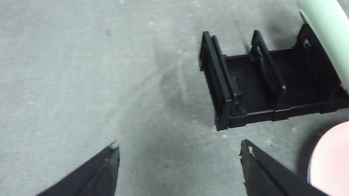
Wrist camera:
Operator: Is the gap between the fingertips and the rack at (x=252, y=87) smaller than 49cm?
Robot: yes
